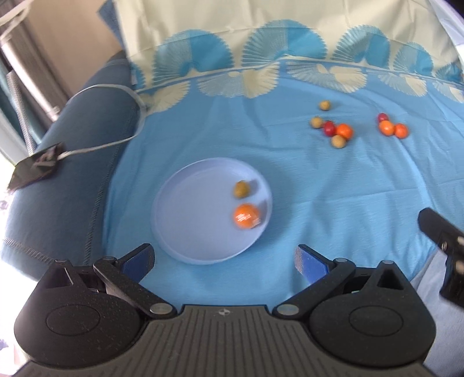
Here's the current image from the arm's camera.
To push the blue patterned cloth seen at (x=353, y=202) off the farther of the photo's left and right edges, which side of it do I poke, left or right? right
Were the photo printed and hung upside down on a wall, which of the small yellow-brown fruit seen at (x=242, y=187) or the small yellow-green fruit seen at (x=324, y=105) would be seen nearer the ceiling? the small yellow-brown fruit
